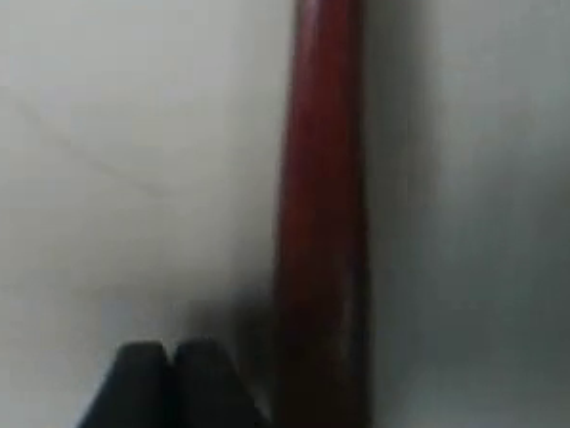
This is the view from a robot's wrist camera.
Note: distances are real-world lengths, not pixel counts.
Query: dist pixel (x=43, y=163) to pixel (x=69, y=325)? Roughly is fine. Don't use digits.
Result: one inch
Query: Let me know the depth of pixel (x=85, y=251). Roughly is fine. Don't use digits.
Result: five inches
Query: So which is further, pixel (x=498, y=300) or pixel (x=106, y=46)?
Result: pixel (x=498, y=300)
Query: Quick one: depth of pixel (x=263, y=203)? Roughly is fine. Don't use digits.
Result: five inches
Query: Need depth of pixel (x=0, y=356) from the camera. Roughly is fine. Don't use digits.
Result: five inches
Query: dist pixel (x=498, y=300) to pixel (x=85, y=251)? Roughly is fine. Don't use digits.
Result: two inches
